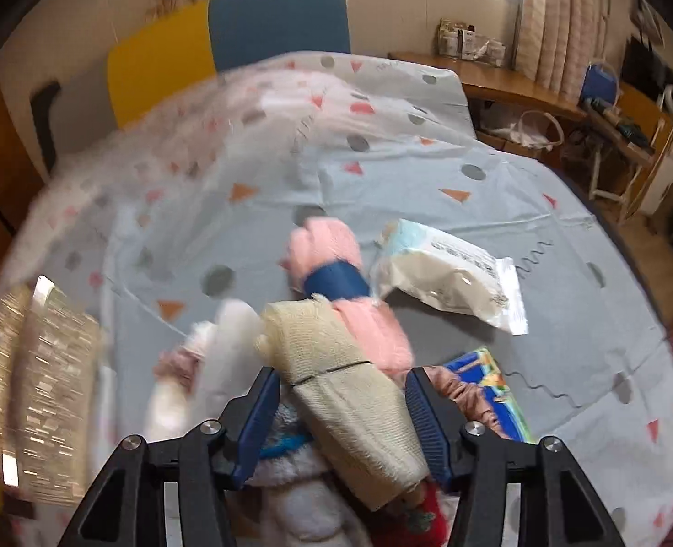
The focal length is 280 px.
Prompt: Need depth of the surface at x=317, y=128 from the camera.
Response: ~318 mm

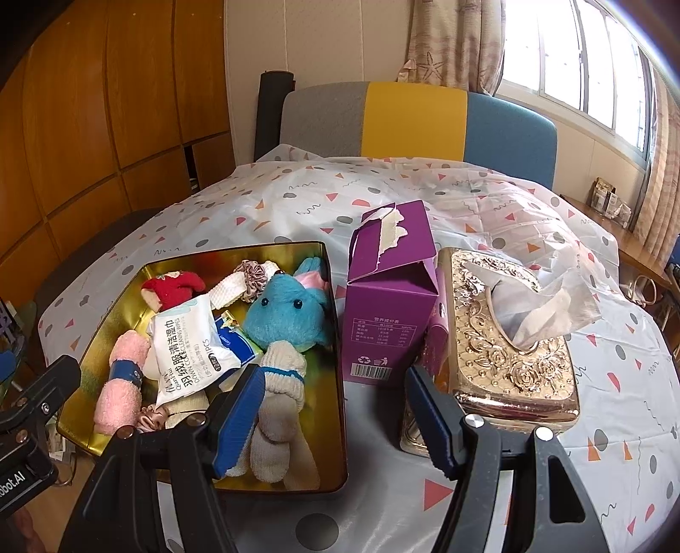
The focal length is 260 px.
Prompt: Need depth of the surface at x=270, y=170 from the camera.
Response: ~817 mm

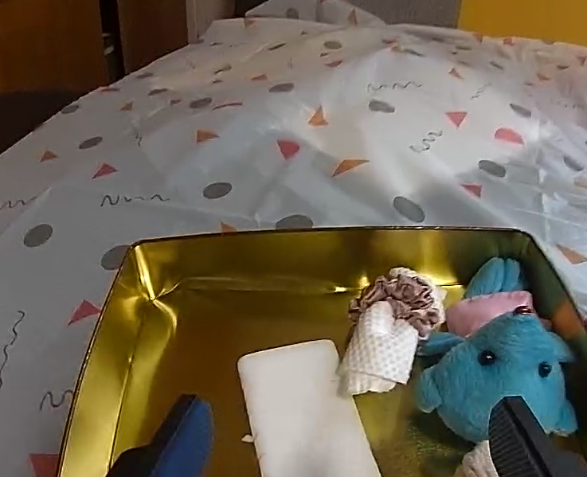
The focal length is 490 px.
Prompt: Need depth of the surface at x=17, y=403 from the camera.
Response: ~274 mm

